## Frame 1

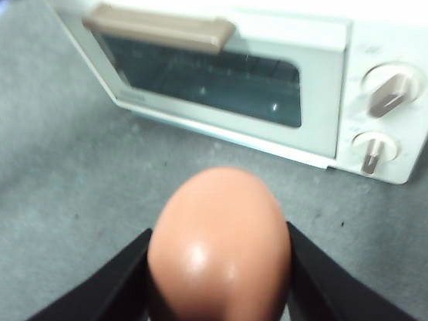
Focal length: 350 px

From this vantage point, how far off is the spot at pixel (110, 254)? 38.9 cm
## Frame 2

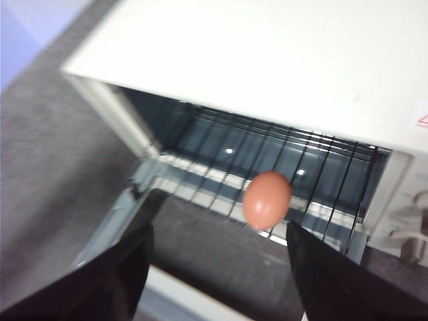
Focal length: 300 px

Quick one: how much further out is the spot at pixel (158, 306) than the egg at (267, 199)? 7.1 cm
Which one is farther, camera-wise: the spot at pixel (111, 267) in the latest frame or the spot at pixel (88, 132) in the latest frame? The spot at pixel (88, 132) in the latest frame
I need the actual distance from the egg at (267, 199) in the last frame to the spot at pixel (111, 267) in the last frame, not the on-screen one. 21.0 cm
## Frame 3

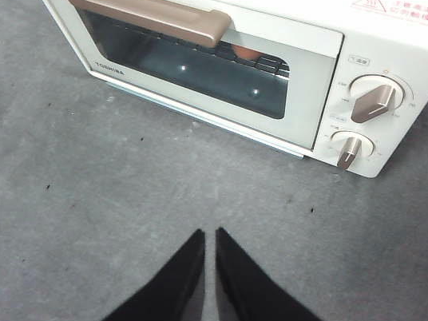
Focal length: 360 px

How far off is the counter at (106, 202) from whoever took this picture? 41.0 cm
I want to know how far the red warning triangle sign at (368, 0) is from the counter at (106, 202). 32.3 cm
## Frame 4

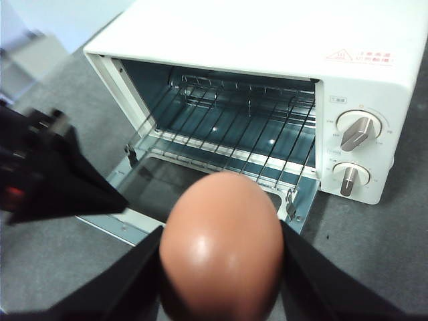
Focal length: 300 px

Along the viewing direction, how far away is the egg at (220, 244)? 8.5 cm
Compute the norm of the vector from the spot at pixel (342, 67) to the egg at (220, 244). 20.6 cm
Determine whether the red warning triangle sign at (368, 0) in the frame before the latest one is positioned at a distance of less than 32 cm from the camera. Yes
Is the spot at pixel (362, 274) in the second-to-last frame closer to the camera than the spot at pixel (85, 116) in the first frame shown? Yes
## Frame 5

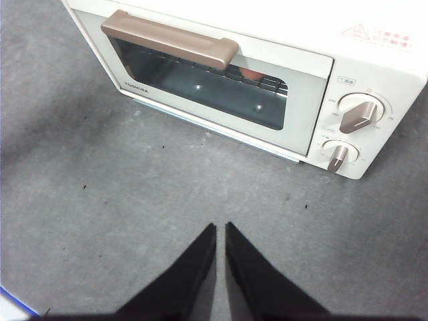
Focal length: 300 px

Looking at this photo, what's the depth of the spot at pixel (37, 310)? 35.8 cm
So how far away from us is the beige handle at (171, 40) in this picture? 26.8 cm
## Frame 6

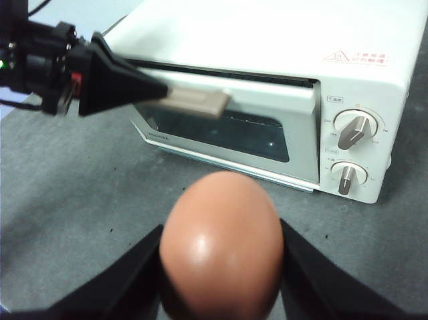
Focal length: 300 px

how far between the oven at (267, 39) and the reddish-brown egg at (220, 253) 26.3 cm
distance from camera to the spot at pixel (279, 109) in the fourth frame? 47.4 cm
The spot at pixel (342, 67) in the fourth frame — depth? 24.0 cm
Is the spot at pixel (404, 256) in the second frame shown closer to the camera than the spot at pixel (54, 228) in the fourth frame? Yes
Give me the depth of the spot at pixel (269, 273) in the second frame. 34.1 cm
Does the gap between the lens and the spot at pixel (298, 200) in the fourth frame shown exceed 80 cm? No
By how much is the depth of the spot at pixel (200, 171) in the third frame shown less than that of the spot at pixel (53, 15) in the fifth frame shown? 20.9 cm
